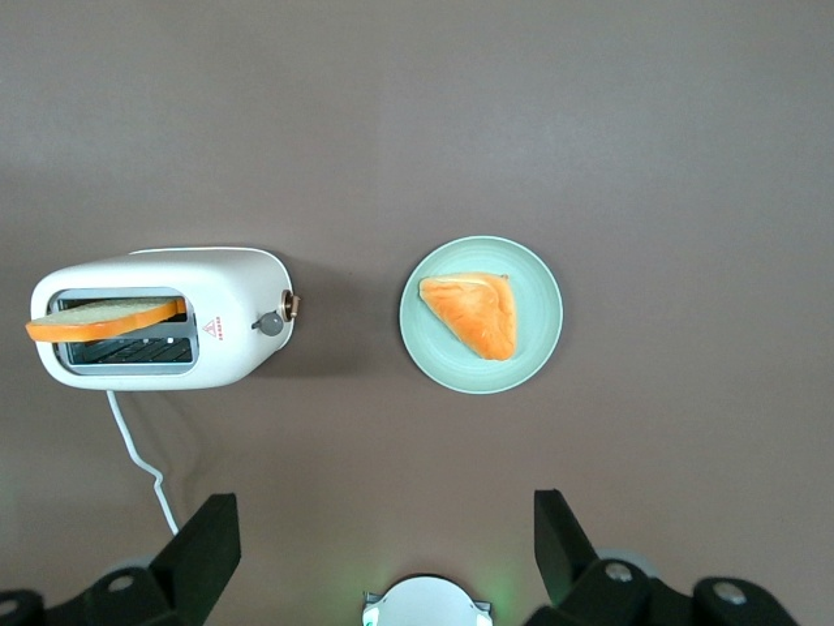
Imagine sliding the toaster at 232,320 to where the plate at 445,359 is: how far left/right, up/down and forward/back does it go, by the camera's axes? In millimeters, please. Right: 212 mm, down: 51 mm and forward: 156 mm.
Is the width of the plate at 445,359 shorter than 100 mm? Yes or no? No.
